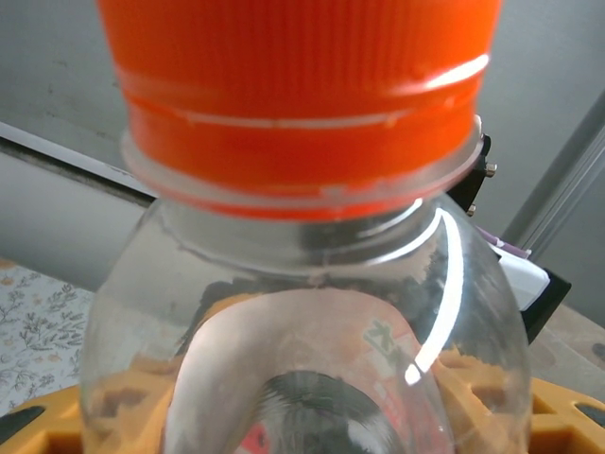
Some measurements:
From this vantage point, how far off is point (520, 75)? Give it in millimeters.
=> 638 millimeters
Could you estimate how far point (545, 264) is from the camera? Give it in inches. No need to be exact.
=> 29 inches
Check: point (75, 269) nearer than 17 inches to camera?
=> No
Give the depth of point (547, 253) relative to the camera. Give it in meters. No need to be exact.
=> 0.74 meters
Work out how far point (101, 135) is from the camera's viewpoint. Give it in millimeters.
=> 707 millimeters
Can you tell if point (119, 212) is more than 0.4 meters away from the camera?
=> Yes
